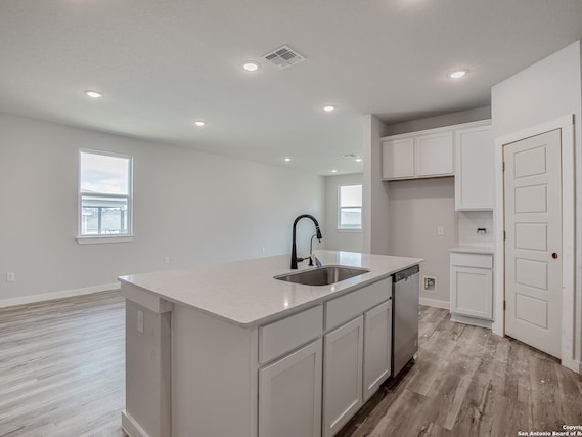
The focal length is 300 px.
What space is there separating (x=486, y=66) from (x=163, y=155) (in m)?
5.07

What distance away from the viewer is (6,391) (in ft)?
6.79

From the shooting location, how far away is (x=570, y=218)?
258cm

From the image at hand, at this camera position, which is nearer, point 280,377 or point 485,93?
point 280,377

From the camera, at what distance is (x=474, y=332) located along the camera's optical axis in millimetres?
3429

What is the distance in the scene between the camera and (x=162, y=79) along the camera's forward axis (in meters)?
3.00

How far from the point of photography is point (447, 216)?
13.8 ft

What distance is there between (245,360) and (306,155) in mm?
5907

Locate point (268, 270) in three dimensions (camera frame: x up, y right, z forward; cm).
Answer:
(-36, -16, 210)

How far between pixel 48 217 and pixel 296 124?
3905 millimetres

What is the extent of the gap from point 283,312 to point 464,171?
137 inches

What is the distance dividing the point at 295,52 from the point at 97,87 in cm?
219

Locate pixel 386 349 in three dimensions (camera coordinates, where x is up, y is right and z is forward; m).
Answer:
(-0.94, 0.68, 2.19)

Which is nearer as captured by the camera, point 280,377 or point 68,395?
point 280,377

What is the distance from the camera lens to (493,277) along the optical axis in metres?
3.43

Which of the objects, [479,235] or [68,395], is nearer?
[68,395]

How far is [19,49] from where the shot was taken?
7.86ft

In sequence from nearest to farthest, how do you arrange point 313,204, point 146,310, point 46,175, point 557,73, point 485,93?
point 146,310
point 557,73
point 485,93
point 46,175
point 313,204

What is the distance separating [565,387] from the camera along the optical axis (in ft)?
7.51

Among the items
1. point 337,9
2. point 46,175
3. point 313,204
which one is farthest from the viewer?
point 313,204

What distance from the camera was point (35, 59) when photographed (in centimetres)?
256

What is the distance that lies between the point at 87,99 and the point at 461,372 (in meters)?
4.73

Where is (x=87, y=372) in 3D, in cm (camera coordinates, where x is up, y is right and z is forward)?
(-124, -165, 236)
